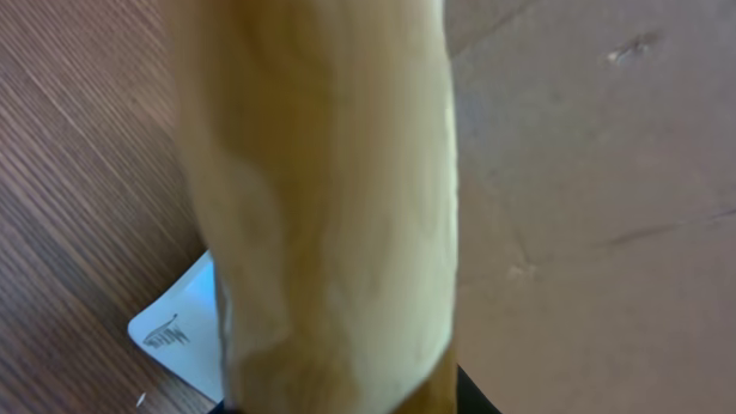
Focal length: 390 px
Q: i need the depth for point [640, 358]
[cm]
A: 25.5 cm.
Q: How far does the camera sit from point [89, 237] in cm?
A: 19.8 cm.
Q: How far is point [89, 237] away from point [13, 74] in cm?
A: 9.5 cm.
